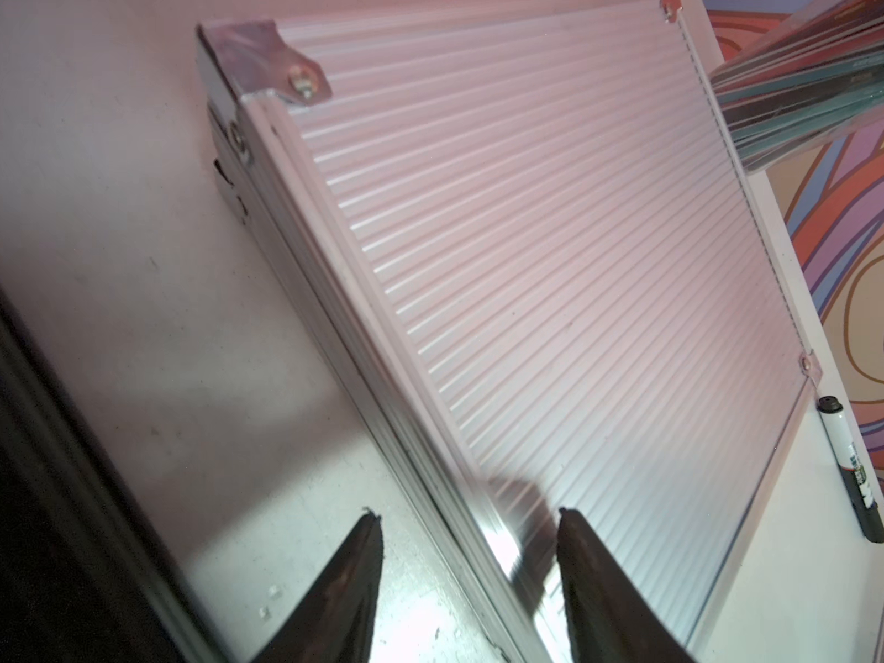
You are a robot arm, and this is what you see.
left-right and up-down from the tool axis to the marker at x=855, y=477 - 36.0 centimeters to the right / 18.2 centimeters down
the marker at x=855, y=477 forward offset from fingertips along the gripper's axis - 18.2 centimeters
